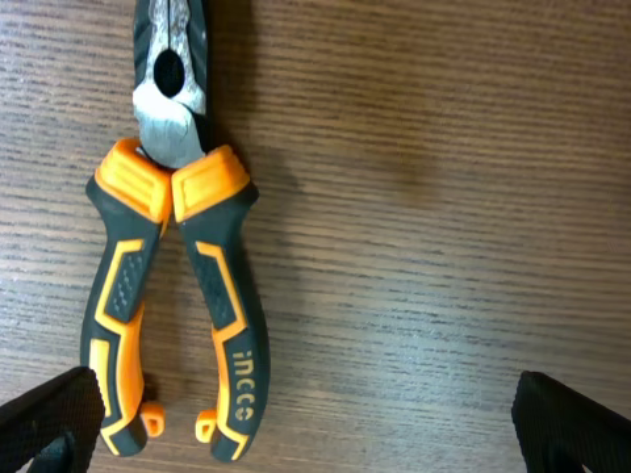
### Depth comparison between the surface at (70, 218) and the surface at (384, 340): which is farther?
Of the surface at (70, 218) and the surface at (384, 340), the camera is farther from the surface at (384, 340).

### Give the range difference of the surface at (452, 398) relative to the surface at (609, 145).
The distance from the camera to the surface at (452, 398) minus the distance to the surface at (609, 145) comes out to 0.034 meters.

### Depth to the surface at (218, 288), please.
The image puts the surface at (218, 288) at a depth of 0.116 meters.

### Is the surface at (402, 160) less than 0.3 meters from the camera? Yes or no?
Yes.

